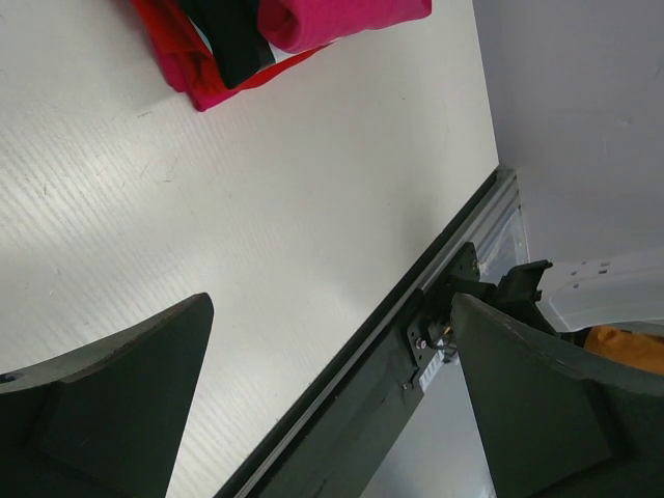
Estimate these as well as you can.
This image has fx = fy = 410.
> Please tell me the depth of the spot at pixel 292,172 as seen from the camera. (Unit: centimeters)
Roughly 34.9 cm
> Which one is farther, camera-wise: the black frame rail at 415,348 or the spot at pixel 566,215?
The spot at pixel 566,215
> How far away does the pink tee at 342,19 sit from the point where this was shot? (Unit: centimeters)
Roughly 21.8 cm
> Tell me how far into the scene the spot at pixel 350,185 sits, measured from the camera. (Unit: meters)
Roughly 0.404 m
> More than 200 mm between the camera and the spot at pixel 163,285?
Yes
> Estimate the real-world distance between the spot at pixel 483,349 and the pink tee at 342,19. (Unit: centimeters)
Roughly 18.9 cm
